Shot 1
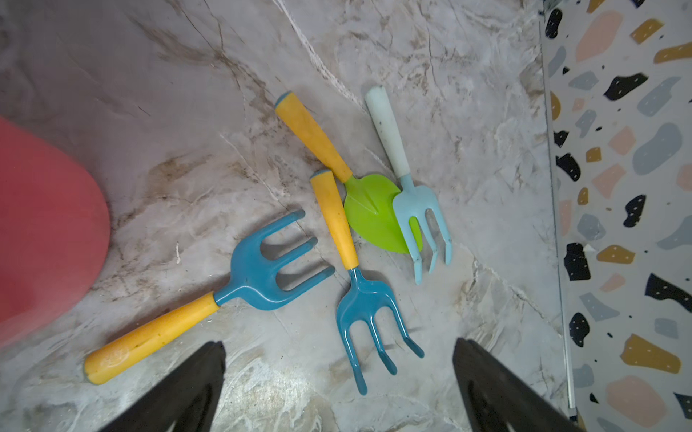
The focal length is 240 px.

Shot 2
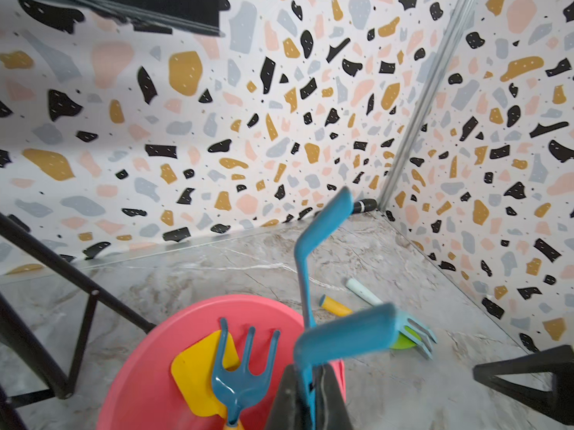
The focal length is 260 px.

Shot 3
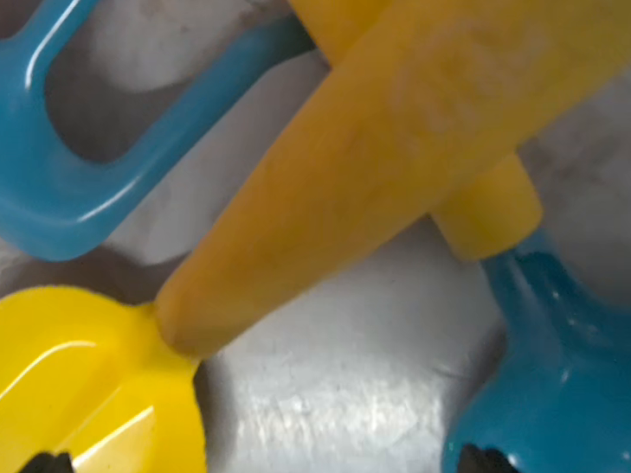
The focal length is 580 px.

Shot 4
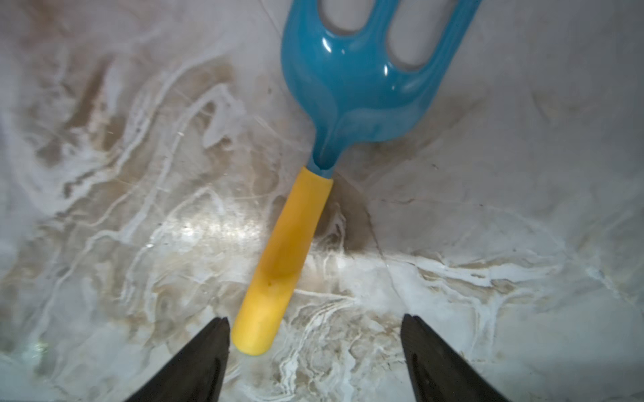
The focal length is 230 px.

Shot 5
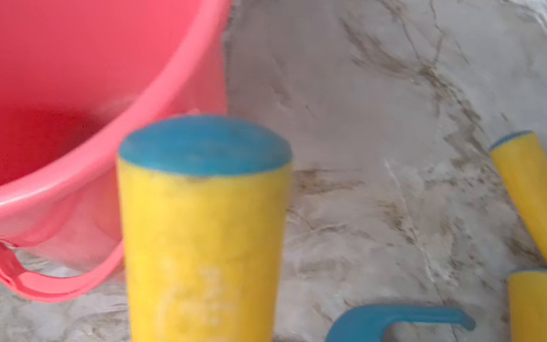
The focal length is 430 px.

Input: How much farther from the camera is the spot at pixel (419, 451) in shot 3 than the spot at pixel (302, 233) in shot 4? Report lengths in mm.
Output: 28
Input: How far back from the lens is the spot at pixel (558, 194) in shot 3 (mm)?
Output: 116
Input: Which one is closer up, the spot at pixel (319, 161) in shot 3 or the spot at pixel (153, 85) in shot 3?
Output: spot at pixel (319, 161) in shot 3
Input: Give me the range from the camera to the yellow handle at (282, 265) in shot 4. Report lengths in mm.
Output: 109
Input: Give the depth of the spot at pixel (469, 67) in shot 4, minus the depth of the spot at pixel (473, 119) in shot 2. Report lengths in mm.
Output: -524
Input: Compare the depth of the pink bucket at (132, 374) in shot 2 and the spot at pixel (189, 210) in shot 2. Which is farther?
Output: spot at pixel (189, 210) in shot 2
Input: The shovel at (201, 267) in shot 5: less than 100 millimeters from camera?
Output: Yes
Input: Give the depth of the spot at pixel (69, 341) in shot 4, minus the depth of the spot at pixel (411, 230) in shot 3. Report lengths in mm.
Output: 29
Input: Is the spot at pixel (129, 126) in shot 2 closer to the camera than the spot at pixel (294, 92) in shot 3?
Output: No
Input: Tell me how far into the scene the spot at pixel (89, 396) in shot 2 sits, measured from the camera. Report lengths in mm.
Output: 369
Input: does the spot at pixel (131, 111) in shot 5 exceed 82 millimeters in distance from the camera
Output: Yes
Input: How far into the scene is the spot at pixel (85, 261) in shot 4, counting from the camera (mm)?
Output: 135
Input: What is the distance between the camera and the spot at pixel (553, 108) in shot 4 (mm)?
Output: 109
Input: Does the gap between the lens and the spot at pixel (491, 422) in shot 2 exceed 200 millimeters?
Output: Yes
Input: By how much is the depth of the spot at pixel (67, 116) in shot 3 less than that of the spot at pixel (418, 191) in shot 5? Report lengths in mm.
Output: 189
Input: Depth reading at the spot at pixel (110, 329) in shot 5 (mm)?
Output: 286
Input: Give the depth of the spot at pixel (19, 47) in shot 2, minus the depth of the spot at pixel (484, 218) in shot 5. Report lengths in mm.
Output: 67
